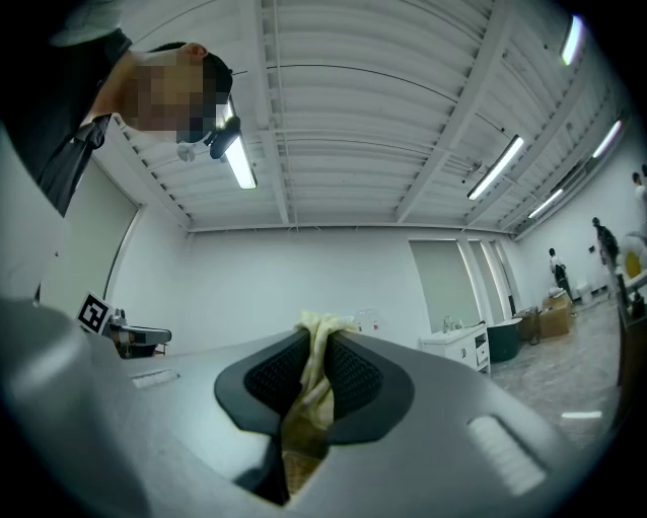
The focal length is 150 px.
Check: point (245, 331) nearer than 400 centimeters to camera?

Yes

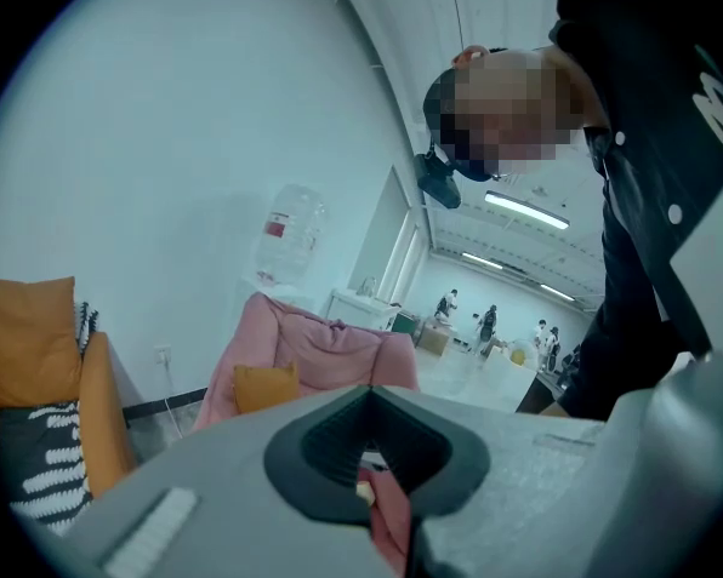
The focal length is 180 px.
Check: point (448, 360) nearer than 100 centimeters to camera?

No

